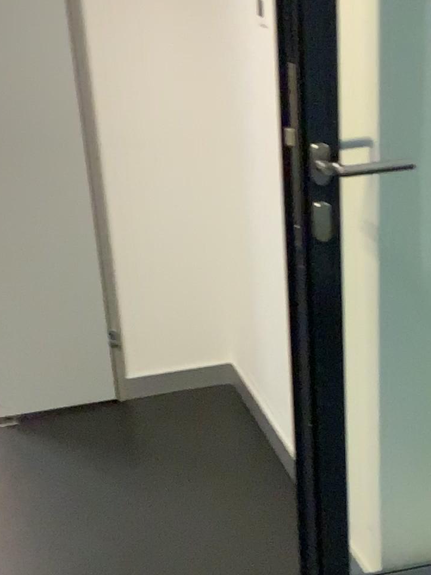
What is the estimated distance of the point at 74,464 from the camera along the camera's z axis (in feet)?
9.38

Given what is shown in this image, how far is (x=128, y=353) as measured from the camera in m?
3.32

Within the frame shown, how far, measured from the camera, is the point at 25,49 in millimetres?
2903

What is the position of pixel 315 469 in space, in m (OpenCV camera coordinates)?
(0.20, 0.36, 1.85)

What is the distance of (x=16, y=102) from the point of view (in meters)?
2.94

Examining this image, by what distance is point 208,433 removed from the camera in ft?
9.73

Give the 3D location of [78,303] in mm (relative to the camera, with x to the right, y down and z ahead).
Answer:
(-462, 56, 3205)

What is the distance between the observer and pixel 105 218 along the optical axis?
3126 millimetres

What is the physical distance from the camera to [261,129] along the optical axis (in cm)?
254

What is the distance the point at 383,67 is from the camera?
1708mm

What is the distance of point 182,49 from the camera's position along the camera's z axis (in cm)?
301

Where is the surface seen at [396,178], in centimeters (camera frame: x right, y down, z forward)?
(34, -20, 178)
